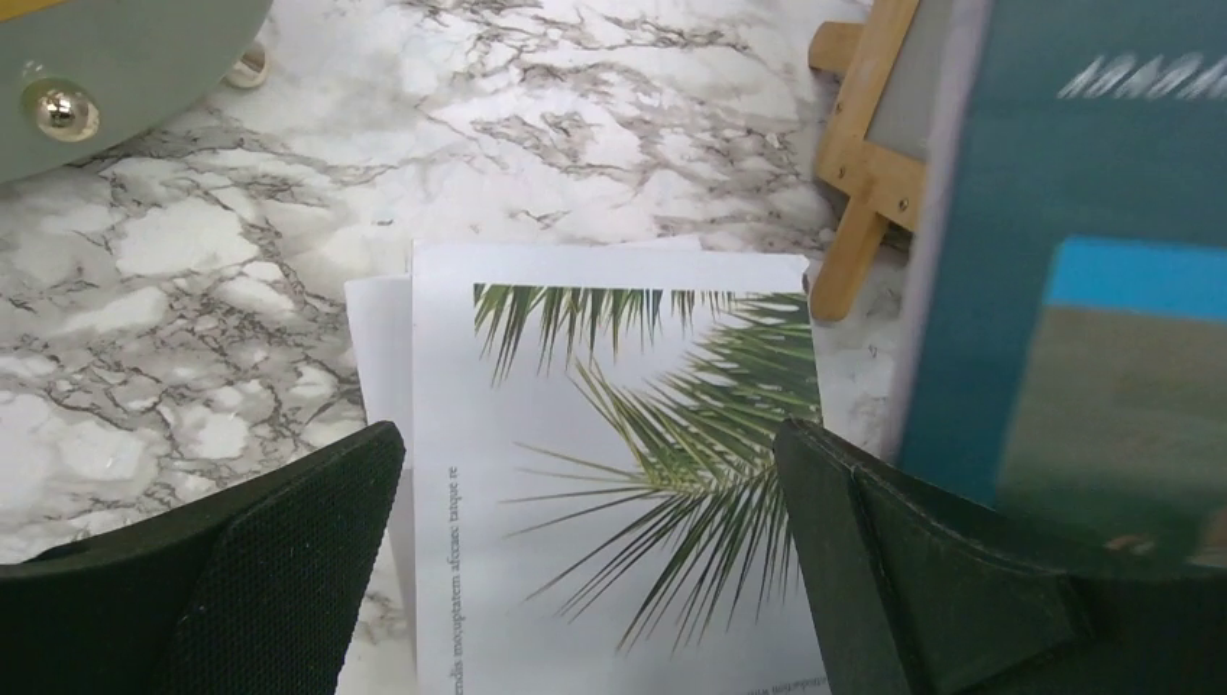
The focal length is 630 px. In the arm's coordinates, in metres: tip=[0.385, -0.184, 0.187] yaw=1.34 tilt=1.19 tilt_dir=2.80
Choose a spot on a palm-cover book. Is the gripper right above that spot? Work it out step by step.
Palm-cover book: at (637, 377)
Spot straight below the gripper: (532, 476)
Gap right in the picture ≈ 0.041 m
Gap up in the picture ≈ 0.040 m
Picture right, in the arm's axes = (cos(yaw), sin(yaw)) = (cos(1.34), sin(1.34)) = (0.229, 0.973)
Picture up, in the arm's axes = (-sin(yaw), cos(yaw)) = (-0.973, 0.229)
Move = gap right × picture right + gap up × picture up = 0.041 × (0.229, 0.973) + 0.040 × (-0.973, 0.229) = (-0.030, 0.049) m
Target = tip + move = (0.385, -0.184) + (-0.030, 0.049) = (0.355, -0.135) m
Length of the move = √((-0.030)² + 0.049²) = 0.057 m
Lined up (within 0.02 m)? 0.057 ≥ 0.02, so no
